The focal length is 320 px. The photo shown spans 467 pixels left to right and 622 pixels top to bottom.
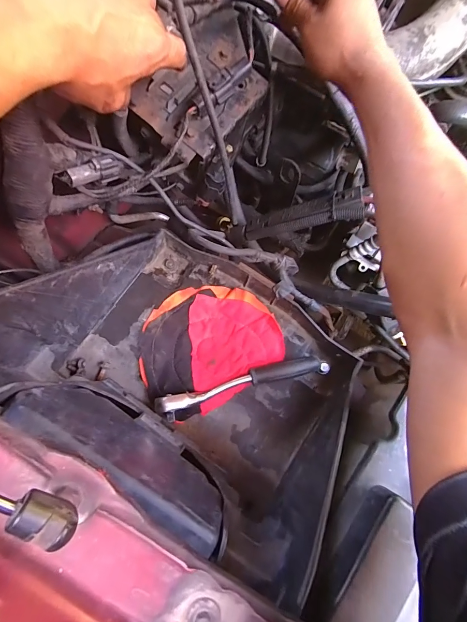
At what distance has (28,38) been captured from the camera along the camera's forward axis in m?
0.149

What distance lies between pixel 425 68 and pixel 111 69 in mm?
393

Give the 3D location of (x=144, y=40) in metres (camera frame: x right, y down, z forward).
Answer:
(-0.059, -0.181, 0.213)

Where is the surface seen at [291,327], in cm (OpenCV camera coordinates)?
(7.7, 2.2, 42.3)

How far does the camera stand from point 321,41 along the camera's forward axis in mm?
281

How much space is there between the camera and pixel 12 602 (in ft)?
0.468

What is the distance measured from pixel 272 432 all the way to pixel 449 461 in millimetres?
239

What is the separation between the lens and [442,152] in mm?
235

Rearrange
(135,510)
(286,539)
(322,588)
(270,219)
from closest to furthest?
(135,510)
(322,588)
(286,539)
(270,219)

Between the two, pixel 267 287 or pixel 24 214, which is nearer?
pixel 24 214

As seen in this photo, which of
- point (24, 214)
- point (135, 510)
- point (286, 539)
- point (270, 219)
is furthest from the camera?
point (270, 219)

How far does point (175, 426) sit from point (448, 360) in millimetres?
290

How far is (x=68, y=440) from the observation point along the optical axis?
0.214m

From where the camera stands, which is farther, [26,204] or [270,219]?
[270,219]

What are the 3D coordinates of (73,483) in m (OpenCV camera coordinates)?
(-0.089, 0.096, 0.177)

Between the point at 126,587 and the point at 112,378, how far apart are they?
0.251 metres

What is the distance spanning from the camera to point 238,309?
0.417 m

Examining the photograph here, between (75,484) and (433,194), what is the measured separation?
0.295 meters

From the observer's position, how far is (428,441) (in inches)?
7.41

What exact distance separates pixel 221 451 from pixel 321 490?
140mm

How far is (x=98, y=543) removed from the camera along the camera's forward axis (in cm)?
17.6

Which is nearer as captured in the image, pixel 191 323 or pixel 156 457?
pixel 156 457

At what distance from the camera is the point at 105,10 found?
0.188 m
